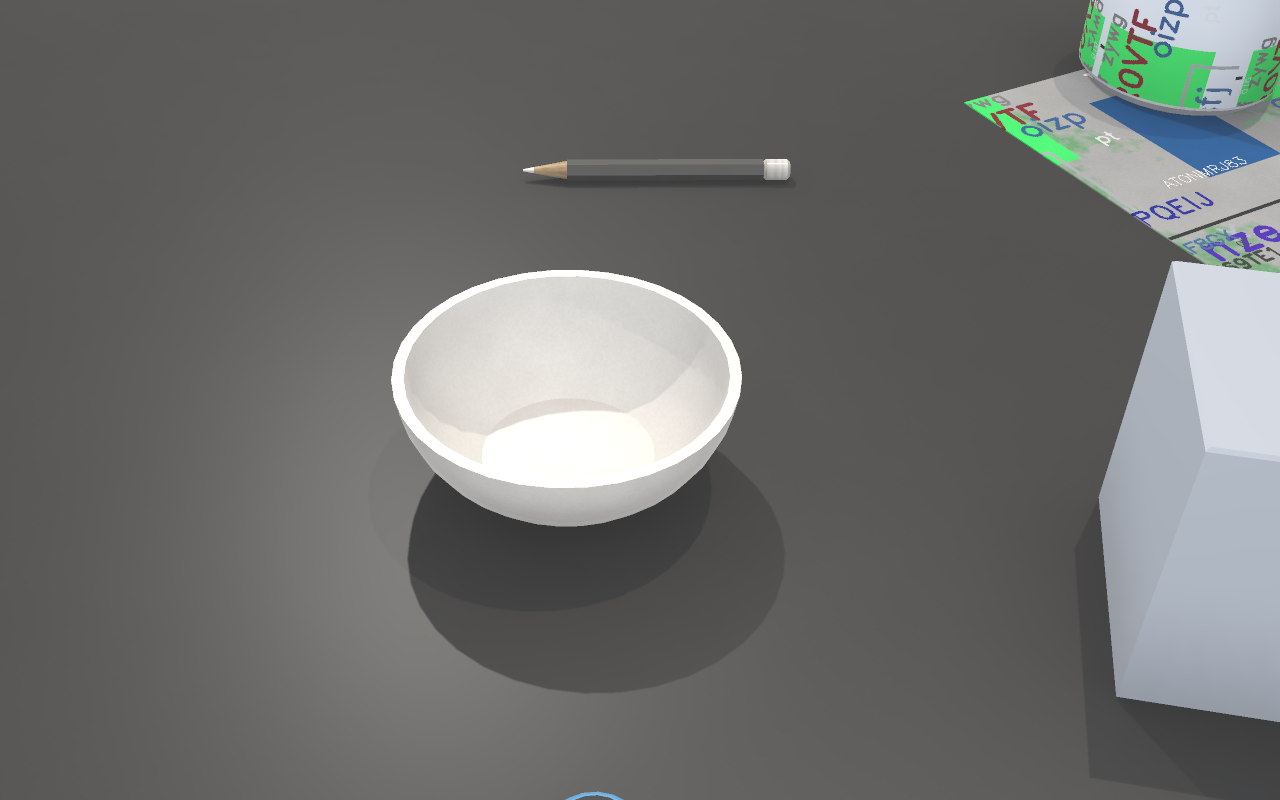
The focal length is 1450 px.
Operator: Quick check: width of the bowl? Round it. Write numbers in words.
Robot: Eight centimetres.
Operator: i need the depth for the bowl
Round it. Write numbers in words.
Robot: Forty centimetres.
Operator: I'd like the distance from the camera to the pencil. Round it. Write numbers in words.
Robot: Forty-nine centimetres.
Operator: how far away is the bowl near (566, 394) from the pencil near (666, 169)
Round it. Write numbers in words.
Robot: Twelve centimetres.
